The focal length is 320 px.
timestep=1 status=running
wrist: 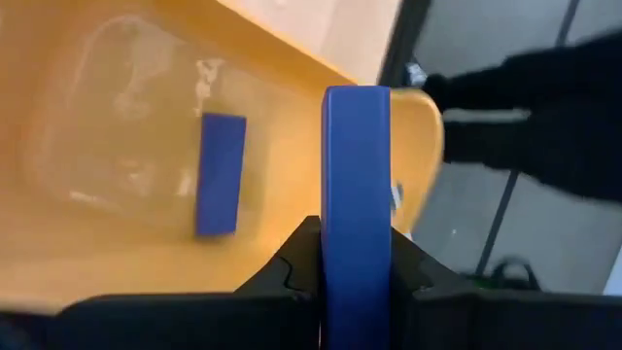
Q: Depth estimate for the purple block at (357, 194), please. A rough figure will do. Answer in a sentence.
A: I'd say 0.07 metres.
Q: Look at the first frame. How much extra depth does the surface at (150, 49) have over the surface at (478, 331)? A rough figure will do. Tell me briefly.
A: by 0.14 metres
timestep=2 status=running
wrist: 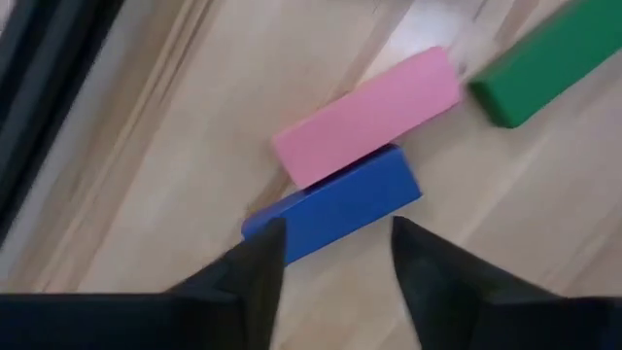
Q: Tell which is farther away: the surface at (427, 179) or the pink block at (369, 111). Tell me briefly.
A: Probably the surface at (427, 179).
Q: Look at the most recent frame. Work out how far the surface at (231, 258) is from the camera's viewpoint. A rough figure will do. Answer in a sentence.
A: That's 0.07 metres.
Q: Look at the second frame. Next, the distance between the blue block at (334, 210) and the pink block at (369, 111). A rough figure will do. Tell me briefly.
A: 0.04 metres or so.
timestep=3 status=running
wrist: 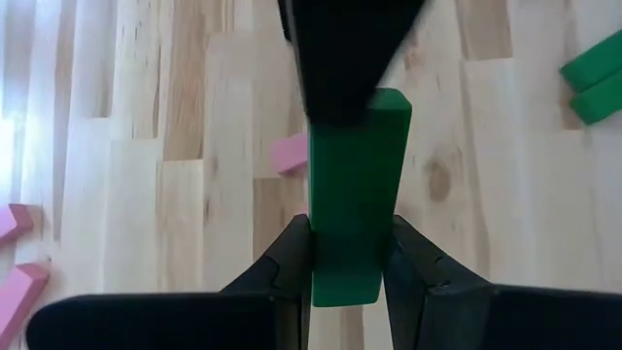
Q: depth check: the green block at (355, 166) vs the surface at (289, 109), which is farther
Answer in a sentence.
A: The surface at (289, 109) is farther.
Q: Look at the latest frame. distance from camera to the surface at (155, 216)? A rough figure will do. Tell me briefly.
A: About 0.27 metres from the camera.
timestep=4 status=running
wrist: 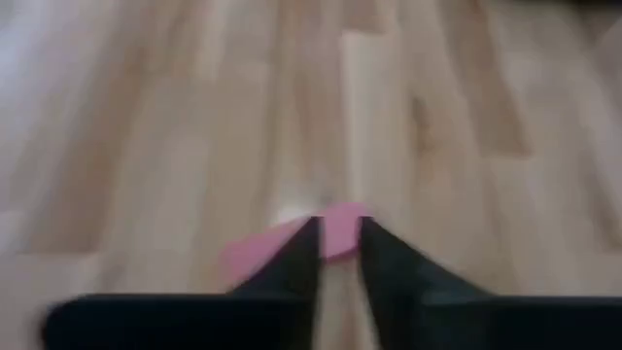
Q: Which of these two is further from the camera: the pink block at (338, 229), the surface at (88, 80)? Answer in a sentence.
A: The surface at (88, 80) lies farther out.
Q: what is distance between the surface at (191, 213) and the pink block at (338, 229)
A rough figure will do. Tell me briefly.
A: Around 0.08 metres, point to point.
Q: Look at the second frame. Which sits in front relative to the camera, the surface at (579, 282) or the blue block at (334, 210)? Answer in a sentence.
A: The blue block at (334, 210) is closer.
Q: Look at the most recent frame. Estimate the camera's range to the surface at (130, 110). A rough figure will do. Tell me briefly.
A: Estimated at 0.19 metres.
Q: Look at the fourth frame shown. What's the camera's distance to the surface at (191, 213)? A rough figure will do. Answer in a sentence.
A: The camera is 0.17 metres from the surface at (191, 213).
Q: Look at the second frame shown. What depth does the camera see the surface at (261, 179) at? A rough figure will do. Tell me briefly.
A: Roughly 0.14 metres from the viewpoint.
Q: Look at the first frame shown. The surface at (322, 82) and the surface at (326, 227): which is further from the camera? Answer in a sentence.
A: The surface at (322, 82) is more distant.
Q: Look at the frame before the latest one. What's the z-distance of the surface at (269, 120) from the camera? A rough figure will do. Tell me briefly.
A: About 0.27 metres from the camera.
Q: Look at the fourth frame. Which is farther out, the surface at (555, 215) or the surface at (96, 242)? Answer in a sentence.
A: The surface at (555, 215) is more distant.
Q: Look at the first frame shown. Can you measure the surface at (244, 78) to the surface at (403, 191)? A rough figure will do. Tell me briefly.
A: Around 0.12 metres, point to point.
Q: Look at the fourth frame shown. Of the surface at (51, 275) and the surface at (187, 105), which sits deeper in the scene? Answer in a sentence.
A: It would be the surface at (187, 105).
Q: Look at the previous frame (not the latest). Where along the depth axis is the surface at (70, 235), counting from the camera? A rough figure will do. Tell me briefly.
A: 0.28 metres.
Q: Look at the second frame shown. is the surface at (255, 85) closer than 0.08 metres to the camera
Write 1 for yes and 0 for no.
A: 0
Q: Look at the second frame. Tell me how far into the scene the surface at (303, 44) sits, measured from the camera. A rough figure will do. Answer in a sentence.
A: The surface at (303, 44) sits about 0.13 metres away.
